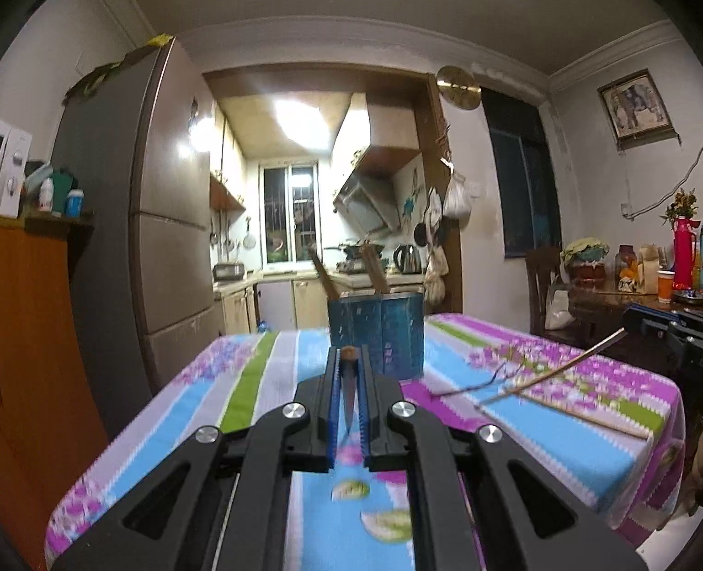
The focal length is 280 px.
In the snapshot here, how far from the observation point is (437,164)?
154.1 cm

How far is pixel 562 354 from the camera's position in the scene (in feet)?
1.322

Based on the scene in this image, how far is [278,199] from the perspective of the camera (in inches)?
136.97

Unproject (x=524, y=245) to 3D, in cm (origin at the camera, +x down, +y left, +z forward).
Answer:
(-28.4, -122.9, 171.5)

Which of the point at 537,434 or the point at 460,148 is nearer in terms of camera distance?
the point at 537,434

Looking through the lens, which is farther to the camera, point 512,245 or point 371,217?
point 371,217

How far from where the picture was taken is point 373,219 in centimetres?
259.0

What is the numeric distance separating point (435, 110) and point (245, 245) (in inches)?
106.50

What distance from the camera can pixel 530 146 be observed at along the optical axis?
1.726 metres

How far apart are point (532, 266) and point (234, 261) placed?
10.396 ft

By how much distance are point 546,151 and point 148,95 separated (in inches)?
105.38

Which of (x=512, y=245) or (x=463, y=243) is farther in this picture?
(x=512, y=245)

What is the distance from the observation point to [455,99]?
1.450 metres

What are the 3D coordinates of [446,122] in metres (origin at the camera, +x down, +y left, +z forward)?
(-1.004, -0.588, 1.447)

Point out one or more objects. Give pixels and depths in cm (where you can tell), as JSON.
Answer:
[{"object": "blue slotted utensil holder", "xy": [378, 336], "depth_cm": 40.2}, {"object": "wooden chopstick", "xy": [348, 353]}, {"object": "tall grey fridge", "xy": [165, 242], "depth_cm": 75.1}]

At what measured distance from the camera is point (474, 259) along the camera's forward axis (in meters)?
1.533

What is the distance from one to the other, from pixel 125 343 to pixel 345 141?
2366 mm

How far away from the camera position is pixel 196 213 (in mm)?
996
